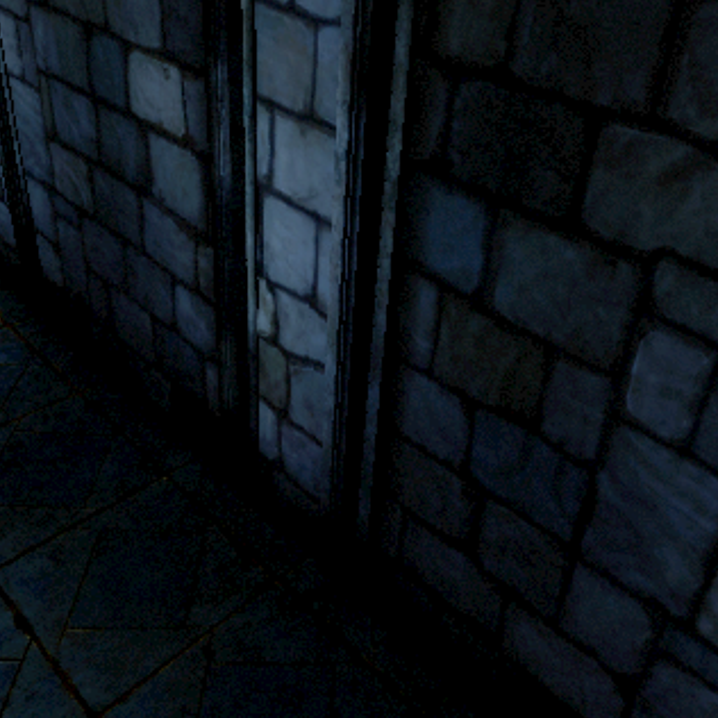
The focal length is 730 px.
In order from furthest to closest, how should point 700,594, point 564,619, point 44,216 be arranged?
point 44,216, point 564,619, point 700,594

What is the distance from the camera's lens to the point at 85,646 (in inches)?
166

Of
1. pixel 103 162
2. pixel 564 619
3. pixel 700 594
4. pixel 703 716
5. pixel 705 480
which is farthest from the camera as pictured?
pixel 103 162

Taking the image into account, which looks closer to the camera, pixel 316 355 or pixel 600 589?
pixel 600 589

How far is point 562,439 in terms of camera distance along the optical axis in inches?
114

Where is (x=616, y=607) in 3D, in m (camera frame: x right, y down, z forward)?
(1.09, 1.02, 3.04)

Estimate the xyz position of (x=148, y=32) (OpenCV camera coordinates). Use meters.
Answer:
(-1.10, -1.76, 3.92)

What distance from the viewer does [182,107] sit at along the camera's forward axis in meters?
3.97

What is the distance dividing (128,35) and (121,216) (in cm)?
127

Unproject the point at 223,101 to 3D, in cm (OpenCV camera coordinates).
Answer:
(-67, -133, 370)

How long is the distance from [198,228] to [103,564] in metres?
1.97

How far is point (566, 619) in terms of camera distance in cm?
330

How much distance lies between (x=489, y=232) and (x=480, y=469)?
1147 mm

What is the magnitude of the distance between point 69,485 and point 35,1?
10.0 feet

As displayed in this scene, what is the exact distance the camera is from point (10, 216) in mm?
6455

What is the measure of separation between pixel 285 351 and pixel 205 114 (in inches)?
52.2

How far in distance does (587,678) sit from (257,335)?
2422 mm

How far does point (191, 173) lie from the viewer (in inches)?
164

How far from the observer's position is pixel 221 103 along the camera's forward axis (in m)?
3.71

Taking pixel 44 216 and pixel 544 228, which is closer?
pixel 544 228

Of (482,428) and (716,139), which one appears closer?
(716,139)

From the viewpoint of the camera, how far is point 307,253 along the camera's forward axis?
365cm

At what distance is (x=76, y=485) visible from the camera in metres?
5.06
